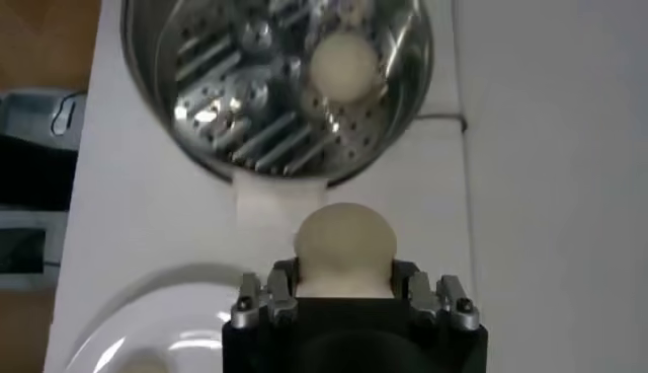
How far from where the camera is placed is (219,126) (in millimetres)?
358

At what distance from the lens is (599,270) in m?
0.494

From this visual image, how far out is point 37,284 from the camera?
2.997 feet

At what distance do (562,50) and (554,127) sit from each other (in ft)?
0.434

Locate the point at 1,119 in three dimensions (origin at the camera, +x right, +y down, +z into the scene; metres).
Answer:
(-0.962, -0.210, 0.984)

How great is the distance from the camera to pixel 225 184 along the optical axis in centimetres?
50.0

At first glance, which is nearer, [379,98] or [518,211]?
[379,98]

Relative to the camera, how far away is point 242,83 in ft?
1.220

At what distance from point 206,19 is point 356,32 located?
17.5 cm

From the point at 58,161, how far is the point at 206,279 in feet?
2.424

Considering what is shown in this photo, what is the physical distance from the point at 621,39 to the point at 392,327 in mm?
669

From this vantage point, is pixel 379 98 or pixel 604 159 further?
pixel 604 159

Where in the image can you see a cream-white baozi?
[344, 247]

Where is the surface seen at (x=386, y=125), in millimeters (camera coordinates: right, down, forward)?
(65, -73, 374)

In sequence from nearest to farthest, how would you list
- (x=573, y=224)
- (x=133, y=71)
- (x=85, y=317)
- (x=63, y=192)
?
1. (x=133, y=71)
2. (x=85, y=317)
3. (x=573, y=224)
4. (x=63, y=192)

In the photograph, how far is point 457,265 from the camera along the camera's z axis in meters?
0.538

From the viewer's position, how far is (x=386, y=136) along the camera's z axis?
0.340m

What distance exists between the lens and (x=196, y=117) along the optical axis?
1.166ft
